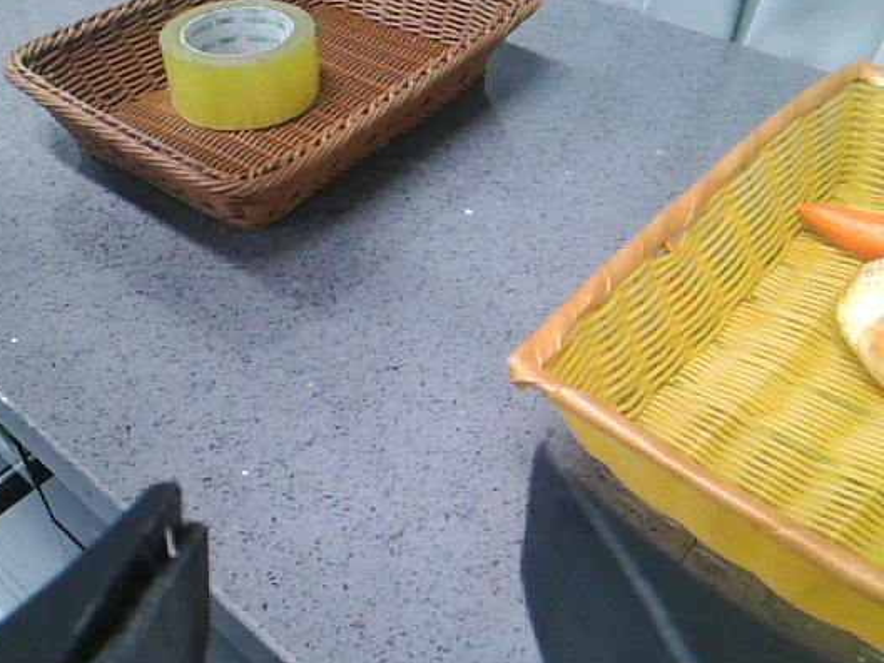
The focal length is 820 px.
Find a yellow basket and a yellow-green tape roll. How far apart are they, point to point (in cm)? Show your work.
Yellow basket: at (696, 364), depth: about 42.1 cm
Yellow-green tape roll: at (273, 80), depth: about 56.4 cm
Difference across the image: about 29.3 cm
Depth difference = 56.4 - 42.1 = 14.3 cm
Total distance = sqrt(difference across the image^2 + depth difference^2) = sqrt(29.3^2 + 14.3^2) = 32.6 cm
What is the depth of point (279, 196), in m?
0.493
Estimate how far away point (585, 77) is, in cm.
66.3
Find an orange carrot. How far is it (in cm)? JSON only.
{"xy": [853, 229], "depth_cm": 47.2}
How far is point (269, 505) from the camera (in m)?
0.381
